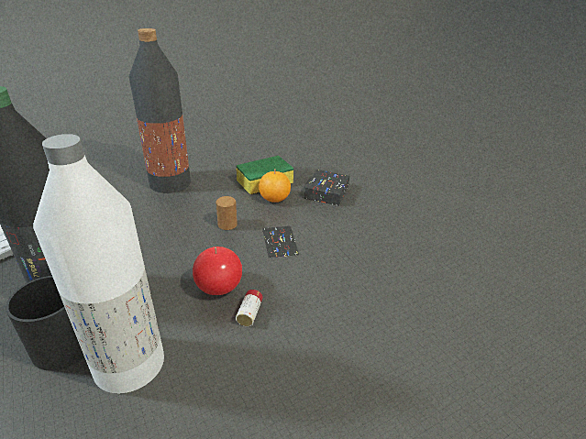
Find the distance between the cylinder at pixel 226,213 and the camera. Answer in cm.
approx. 76.6cm
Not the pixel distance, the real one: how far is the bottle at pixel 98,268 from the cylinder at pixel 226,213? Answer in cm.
approx. 37.4cm
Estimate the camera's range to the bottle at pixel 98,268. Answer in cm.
approx. 40.3cm
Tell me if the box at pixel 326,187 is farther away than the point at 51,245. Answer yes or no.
yes
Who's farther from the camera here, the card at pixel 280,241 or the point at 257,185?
the point at 257,185
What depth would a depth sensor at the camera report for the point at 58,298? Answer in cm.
approx. 56.2cm
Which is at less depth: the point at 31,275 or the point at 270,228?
the point at 31,275
